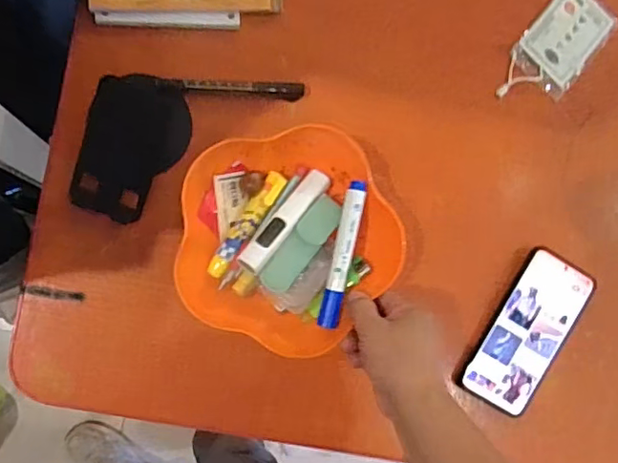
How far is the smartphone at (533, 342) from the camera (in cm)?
56.1
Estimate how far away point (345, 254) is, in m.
0.48
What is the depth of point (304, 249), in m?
0.48
